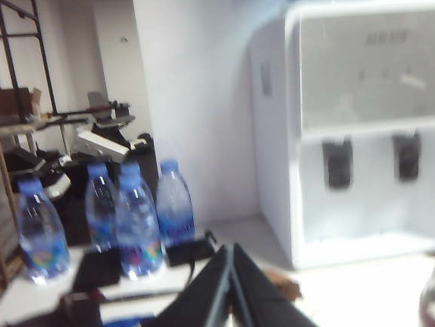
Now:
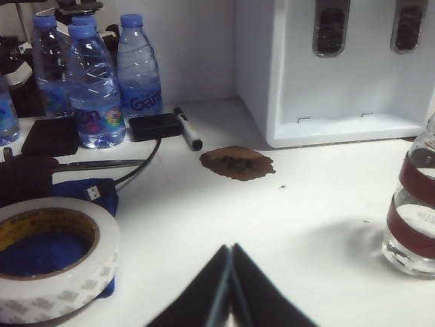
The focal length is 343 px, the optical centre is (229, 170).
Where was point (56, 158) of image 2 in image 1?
[102, 292]
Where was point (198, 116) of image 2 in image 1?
[226, 237]
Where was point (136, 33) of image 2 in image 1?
[173, 176]
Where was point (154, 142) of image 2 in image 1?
[188, 266]
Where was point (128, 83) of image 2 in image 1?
[165, 215]
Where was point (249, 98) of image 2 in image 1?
[273, 220]
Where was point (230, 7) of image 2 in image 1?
[250, 142]
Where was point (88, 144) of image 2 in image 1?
[129, 273]
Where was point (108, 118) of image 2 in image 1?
[149, 251]
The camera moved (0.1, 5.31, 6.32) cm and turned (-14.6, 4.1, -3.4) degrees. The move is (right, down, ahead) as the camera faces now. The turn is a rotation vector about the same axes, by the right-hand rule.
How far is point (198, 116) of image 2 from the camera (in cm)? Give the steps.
Same point in image 1: (226, 237)
Lens distortion: small
With the camera's turn undone = (226, 237) rotated by (14.6, -4.1, 3.4) degrees = (200, 148)
Parallax in y = 148 − 116 = 32 px
Pixels from centre = 148 − 170 = -22 px
Depth = (focal length × move down − pixels from centre × move ahead) ÷ parallax = (343 × 5.31 − (-22) × 6.32) ÷ 32 = (1821.33 − (-139.04)) ÷ 32 = 1960.37 ÷ 32 = 61.3 cm
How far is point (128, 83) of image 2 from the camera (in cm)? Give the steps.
Same point in image 1: (165, 215)
Lens distortion: small
With the camera's turn undone = (165, 215) rotated by (14.6, -4.1, 3.4) degrees = (139, 122)
Parallax in y = 122 − 83 = 39 px
Pixels from centre = 122 − 170 = -48 px
Depth = (focal length × move down − pixels from centre × move ahead) ÷ parallax = (343 × 5.31 − (-48) × 6.32) ÷ 39 = (1821.33 − (-303.36)) ÷ 39 = 2124.69 ÷ 39 = 54.5 cm
